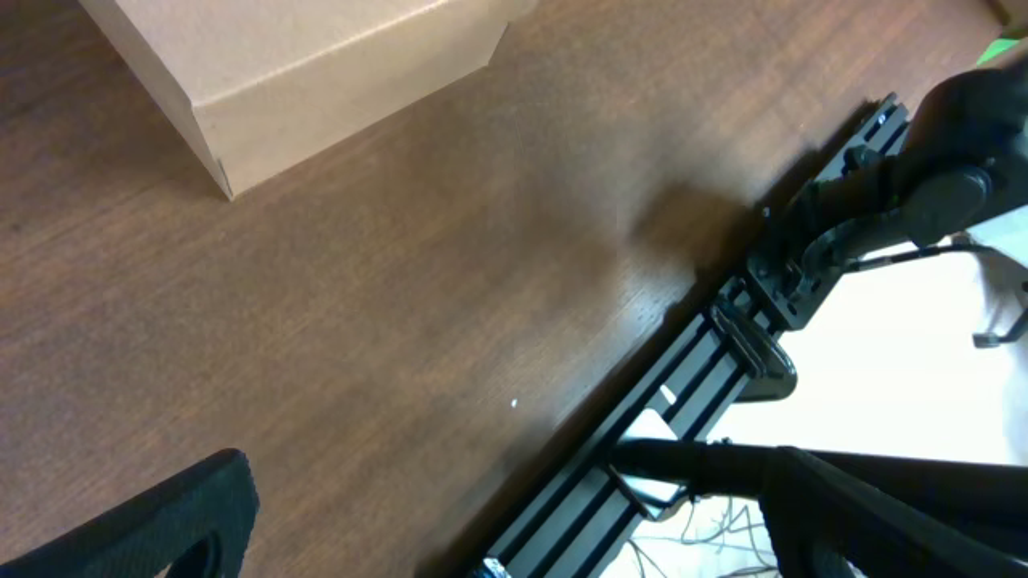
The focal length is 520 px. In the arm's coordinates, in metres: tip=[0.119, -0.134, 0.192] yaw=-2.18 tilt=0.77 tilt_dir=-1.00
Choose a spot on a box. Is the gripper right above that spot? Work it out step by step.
Box: at (269, 74)
Where the gripper would land: (379, 437)
Gap right in the image: about -0.065 m
Gap up in the image: about 0.140 m
Image right, in the arm's axes = (cos(yaw), sin(yaw)) = (cos(-2.18), sin(-2.18)) = (-0.572, -0.820)
Image up, in the arm's axes = (-sin(yaw), cos(yaw)) = (0.820, -0.572)
Move = gap right * image right + gap up * image up = -0.065 * (-0.572, -0.820) + 0.140 * (0.820, -0.572) = (0.152, -0.027) m
New position = tip + move = (0.119, -0.134) + (0.152, -0.027) = (0.271, -0.161) m
Length of the move = sqrt(0.152^2 + (-0.027)^2) = 0.154 m
Lined up (within 0.02 m)? 0.154 >= 0.02, so no
